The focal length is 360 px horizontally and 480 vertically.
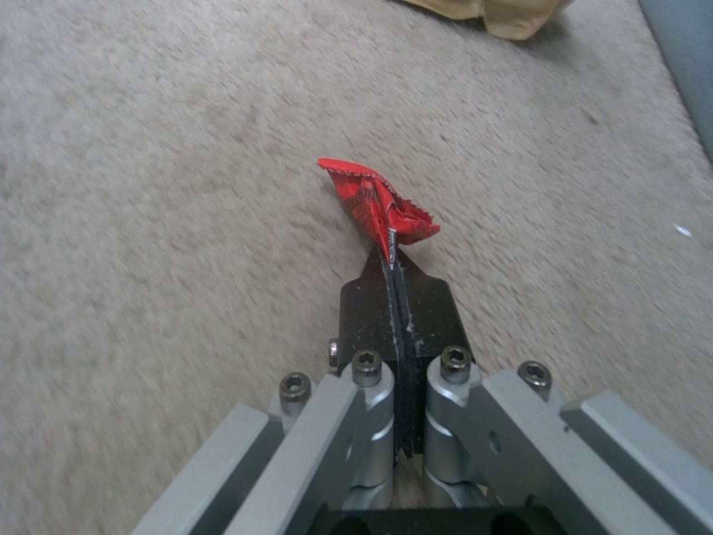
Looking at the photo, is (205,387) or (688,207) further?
(688,207)

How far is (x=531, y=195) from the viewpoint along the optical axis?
165mm

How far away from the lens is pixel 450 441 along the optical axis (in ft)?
0.297

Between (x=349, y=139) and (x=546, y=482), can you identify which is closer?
(x=546, y=482)

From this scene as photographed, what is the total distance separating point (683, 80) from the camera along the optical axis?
10.35 inches

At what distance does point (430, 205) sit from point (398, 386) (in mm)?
69

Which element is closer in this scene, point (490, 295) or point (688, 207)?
point (490, 295)

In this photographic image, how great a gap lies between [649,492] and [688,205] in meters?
0.197

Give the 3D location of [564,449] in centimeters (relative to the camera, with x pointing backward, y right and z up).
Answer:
(-6.4, 3.7, -2.4)

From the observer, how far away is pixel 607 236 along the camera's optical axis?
0.166 meters

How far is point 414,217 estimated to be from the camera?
0.130 meters

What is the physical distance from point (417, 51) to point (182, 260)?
0.496 ft

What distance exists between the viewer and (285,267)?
0.119 m

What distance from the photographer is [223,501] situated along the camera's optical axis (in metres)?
0.064

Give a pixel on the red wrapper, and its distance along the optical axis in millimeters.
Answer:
(375, 203), 130 millimeters

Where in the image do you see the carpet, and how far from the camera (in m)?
[148,185], 0.117 m

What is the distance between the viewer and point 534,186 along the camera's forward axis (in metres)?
0.169

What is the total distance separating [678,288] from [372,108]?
0.153 meters

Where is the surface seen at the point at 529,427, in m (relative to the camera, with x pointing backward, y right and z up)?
(-0.069, 0.033, -0.023)
